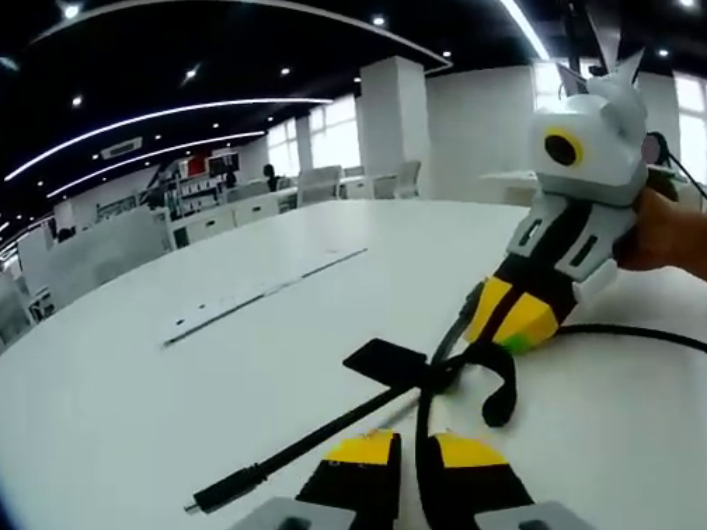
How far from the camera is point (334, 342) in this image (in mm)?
206

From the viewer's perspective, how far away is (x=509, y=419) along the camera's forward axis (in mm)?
112

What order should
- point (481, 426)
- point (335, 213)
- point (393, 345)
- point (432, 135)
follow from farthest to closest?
point (432, 135) > point (335, 213) > point (393, 345) > point (481, 426)

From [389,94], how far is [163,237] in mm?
3582

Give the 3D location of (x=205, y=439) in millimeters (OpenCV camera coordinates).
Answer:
(-88, 92, 129)

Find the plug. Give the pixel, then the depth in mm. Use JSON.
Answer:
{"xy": [212, 495], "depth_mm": 93}

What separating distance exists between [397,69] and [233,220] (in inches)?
128.09

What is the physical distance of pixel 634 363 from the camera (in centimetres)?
11.2

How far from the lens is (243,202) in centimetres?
218.8

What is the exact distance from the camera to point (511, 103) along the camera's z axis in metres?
3.71

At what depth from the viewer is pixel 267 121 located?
6327 mm

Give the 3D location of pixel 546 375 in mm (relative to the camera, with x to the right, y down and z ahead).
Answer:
(107, 61, 132)

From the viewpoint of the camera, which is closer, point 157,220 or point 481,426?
point 481,426

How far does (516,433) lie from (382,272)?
0.23 m

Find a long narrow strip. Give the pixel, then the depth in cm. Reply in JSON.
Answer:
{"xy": [226, 317], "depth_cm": 27.8}

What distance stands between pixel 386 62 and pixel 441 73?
129.9 centimetres

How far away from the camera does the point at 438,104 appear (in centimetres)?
457.8

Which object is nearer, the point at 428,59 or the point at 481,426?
the point at 481,426

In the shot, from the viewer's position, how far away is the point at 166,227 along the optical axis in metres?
1.67
